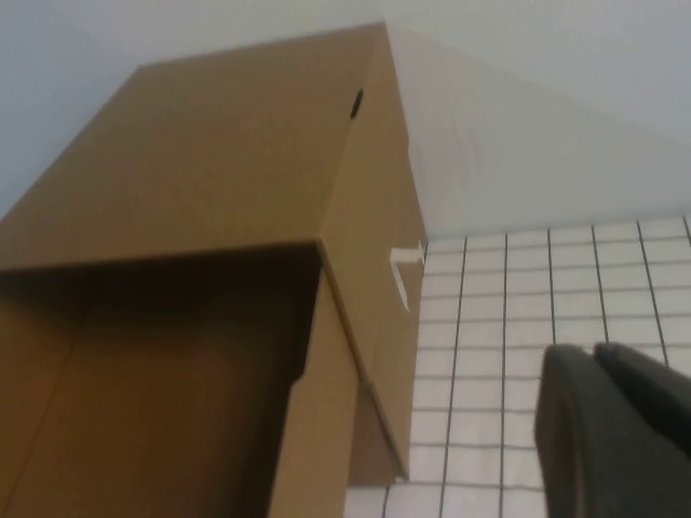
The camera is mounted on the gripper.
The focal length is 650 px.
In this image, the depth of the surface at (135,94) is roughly 69.8 cm.
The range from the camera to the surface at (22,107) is 80.9 cm.
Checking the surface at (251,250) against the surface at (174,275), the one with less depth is the surface at (251,250).
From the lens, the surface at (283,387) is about 50.5 cm away.
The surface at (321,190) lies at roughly 45.0 cm from the camera.
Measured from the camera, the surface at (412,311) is 69.4 cm away.
